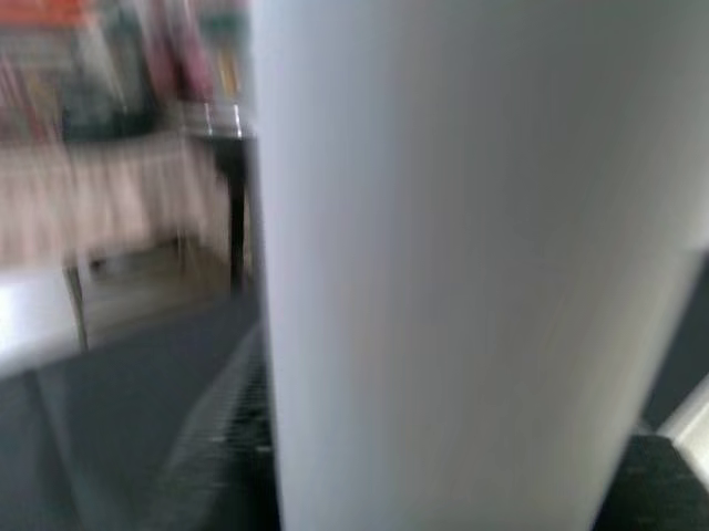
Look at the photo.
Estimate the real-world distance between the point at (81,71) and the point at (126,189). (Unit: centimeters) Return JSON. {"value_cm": 23.8}
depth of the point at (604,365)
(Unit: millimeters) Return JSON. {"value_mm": 51}
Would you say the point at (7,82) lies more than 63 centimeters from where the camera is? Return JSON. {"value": true}
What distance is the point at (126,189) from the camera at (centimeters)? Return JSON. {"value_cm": 95.7}
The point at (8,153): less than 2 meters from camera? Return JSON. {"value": true}
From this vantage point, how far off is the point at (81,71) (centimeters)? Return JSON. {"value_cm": 84.8}
